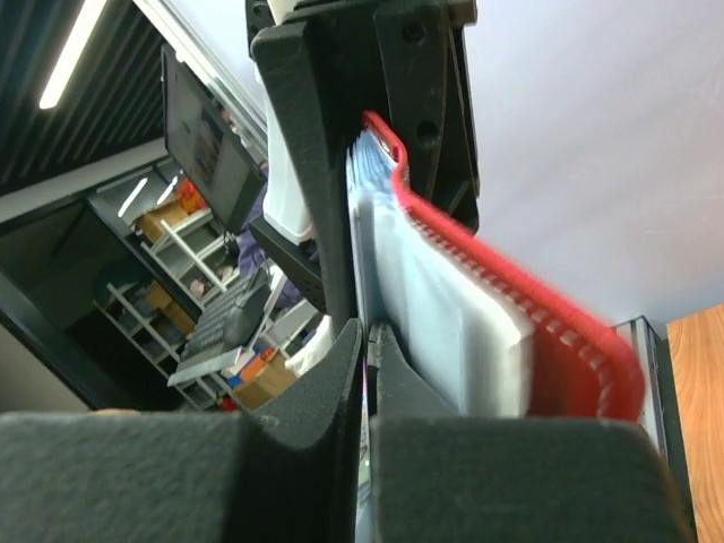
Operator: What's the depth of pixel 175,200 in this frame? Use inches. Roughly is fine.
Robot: 176 in.
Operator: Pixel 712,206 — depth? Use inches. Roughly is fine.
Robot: 22 in.
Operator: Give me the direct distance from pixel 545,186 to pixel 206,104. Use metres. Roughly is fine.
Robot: 0.45 m.
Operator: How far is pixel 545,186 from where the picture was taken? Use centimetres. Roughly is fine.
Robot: 64 cm.
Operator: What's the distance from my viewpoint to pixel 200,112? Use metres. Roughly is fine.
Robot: 0.65 m.
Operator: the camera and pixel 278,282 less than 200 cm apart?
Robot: Yes.
